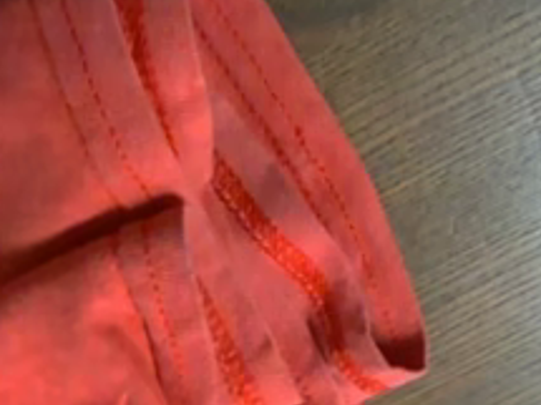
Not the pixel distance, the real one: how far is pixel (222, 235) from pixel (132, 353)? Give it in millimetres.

Around 31mm.

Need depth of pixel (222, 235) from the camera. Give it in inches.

Its depth is about 7.0in.

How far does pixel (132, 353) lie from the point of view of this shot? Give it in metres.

Pixel (132, 353) sits about 0.167m away.

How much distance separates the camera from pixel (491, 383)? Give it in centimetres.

That's 21.2cm.

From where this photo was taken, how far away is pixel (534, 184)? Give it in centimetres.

19.2cm or so.

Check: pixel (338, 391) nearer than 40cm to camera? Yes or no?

Yes.

